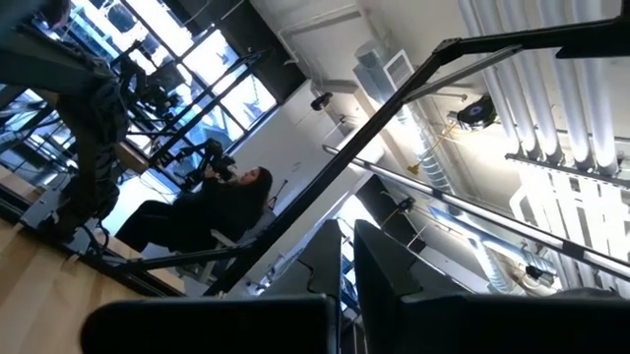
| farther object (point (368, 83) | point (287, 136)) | Point (287, 136) |
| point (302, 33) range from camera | 426 cm |
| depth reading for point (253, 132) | 473 cm |
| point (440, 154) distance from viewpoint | 360 cm |
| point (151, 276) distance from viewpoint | 78 cm |
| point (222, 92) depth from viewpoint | 426 cm |
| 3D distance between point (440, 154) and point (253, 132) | 263 cm |
